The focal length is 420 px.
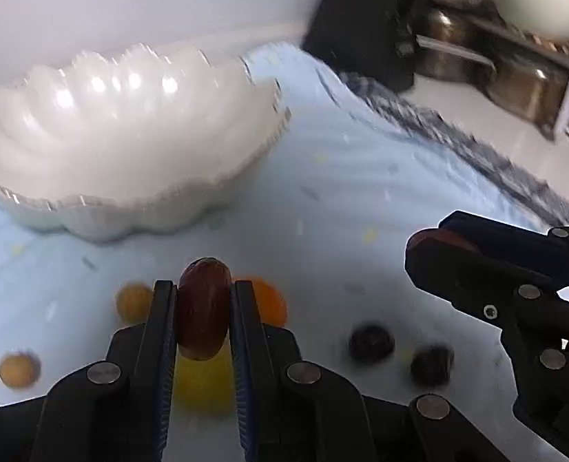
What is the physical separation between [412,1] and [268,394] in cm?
52.8

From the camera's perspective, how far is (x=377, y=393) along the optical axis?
238 millimetres

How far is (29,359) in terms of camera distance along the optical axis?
0.208 metres

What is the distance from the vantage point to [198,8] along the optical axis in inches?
19.11

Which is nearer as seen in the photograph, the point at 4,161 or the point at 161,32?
the point at 4,161

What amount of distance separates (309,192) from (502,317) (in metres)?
0.270

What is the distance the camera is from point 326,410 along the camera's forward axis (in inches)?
2.93

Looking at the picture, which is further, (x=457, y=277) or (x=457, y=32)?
(x=457, y=32)

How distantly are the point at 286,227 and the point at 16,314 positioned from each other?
0.210 m

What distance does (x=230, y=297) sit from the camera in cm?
12.2

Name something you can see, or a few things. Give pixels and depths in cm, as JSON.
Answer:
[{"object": "orange fruit", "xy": [270, 299], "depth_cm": 24.6}, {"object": "white scalloped bowl", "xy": [125, 138], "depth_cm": 39.5}, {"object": "yellow fruit", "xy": [204, 382], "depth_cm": 19.6}, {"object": "dark red oval fruit", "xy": [202, 310], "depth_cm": 11.8}, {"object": "pale blue cloth", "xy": [346, 172], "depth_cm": 40.1}]

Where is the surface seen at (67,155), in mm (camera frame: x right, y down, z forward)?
(-206, -71, 362)

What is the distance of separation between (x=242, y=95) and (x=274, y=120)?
0.251 feet

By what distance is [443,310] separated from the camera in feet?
0.947

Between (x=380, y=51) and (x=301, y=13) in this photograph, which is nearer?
(x=380, y=51)

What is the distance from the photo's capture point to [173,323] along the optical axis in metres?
0.105

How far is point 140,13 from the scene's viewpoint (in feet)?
1.427

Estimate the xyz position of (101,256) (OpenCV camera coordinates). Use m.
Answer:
(-0.131, 0.020, 0.285)
